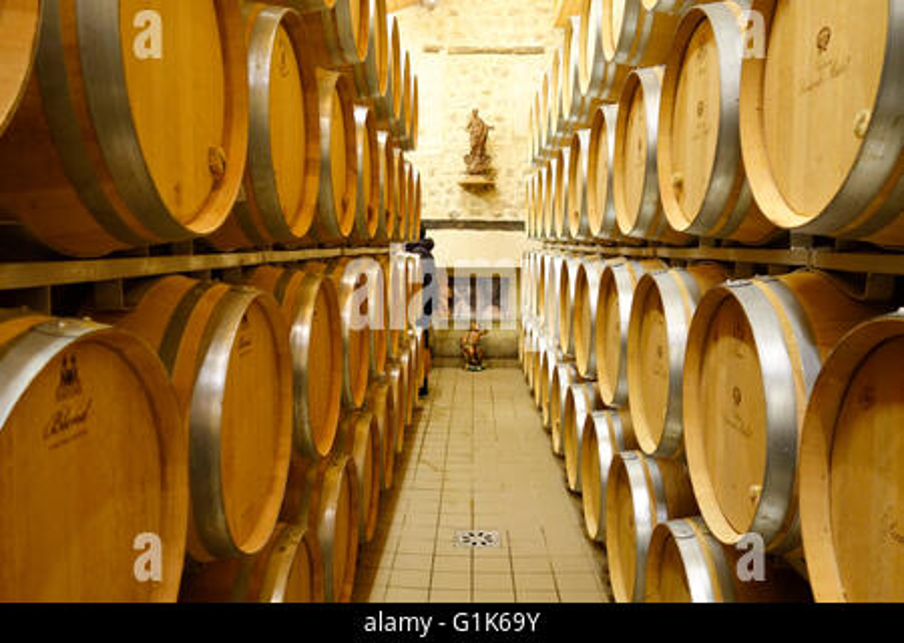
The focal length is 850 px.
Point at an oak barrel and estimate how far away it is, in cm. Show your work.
Position in the image: (223, 402)
Opposite edges: (195, 280), (256, 551)
Apparent span = √((256 − 195)² + (551 − 280)²) = 278 px
True span ≈ 65.9 cm
Depth = focal length × true span ÷ apparent span = 850 × 65.9 ÷ 278 = 201.5 cm
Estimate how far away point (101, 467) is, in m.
1.632
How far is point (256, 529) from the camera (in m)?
2.167
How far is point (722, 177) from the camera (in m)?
2.100
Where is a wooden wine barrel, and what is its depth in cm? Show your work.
Position in the image: (758, 396)
Opposite edges: (730, 543), (782, 276)
Apparent span = √((782 − 730)² + (543 − 276)²) = 272 px
True span ≈ 64.0 cm
Depth = focal length × true span ÷ apparent span = 850 × 64.0 ÷ 272 = 200.0 cm
